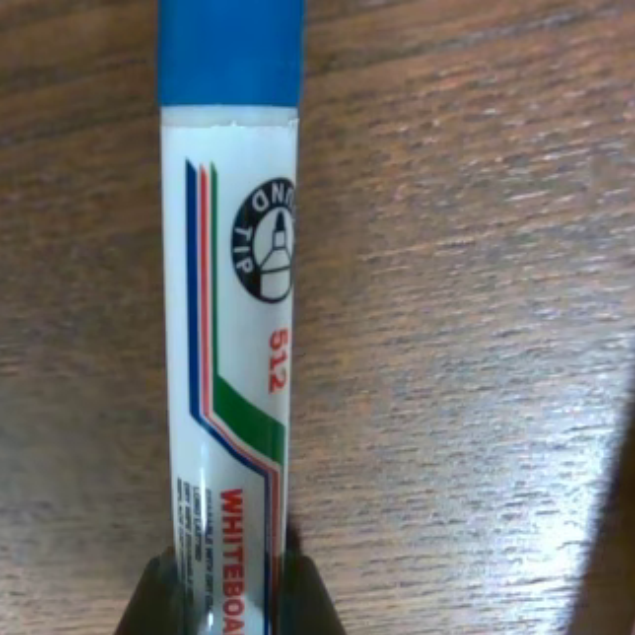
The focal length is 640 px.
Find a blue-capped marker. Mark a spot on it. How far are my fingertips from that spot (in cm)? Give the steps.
Where the fingertips would meet: at (233, 587), depth ≈ 9.5 cm
Blue-capped marker: at (229, 42), depth ≈ 6.2 cm
Ahead = object depth - fingertip depth = 6.2 - 9.5 = -3.3 cm
Right of the fingertips ≈ 0.0 cm
Down from the fingertips ≈ -6.5 cm
Straight-line distance = √(ahead² + right² + down²) = √((-3.3)² + 0.0² + (-6.5)²) = 7.3 cm
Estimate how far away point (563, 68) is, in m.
0.073
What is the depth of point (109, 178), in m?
0.082
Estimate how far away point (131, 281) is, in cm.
8.6
